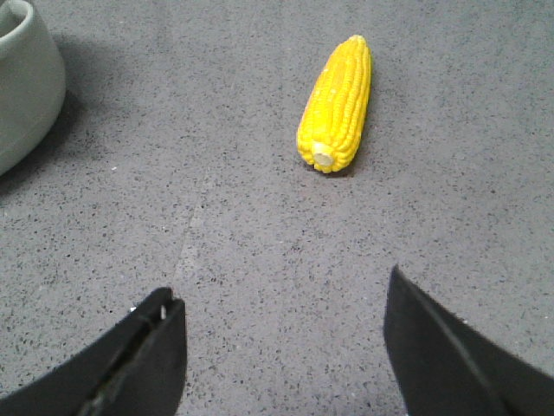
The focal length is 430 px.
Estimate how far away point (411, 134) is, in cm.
39.2
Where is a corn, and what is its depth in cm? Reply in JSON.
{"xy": [331, 125], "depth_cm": 33.6}
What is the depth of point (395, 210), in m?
0.34
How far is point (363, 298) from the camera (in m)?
0.29
